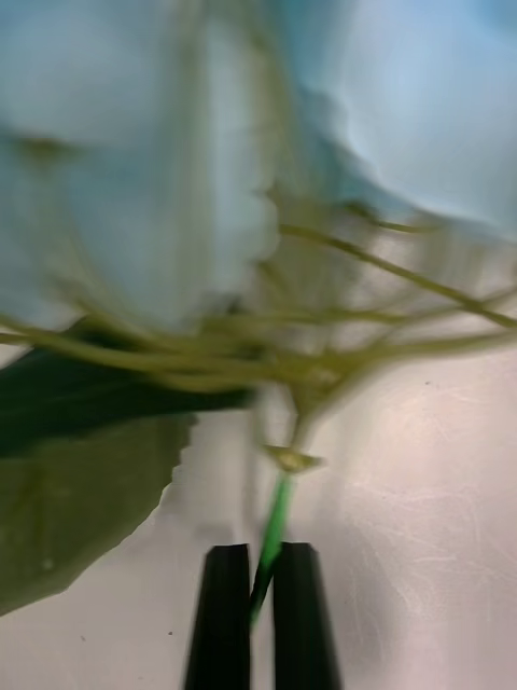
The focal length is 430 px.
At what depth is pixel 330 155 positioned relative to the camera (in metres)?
0.089

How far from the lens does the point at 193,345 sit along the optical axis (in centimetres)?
9.8

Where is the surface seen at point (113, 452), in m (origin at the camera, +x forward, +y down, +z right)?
(0.102, 0.026, -0.034)

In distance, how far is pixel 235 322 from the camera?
97mm

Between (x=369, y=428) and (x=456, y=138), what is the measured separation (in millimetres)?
68

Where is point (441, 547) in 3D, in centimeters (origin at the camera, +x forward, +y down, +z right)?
(11.0, 5.2, 4.9)

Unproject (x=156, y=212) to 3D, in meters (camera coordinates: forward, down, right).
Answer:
(0.092, -0.029, -0.021)

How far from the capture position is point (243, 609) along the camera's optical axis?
8.1cm

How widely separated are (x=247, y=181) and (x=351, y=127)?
0.079 ft

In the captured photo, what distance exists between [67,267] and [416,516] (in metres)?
0.105

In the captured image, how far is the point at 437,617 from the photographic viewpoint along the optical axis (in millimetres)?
114

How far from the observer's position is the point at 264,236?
9.3cm

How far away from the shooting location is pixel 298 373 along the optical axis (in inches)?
3.86

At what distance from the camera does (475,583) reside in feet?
0.366

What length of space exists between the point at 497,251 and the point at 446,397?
1.39 inches

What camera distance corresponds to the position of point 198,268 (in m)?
0.095

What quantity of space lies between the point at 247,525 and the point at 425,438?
0.051 meters
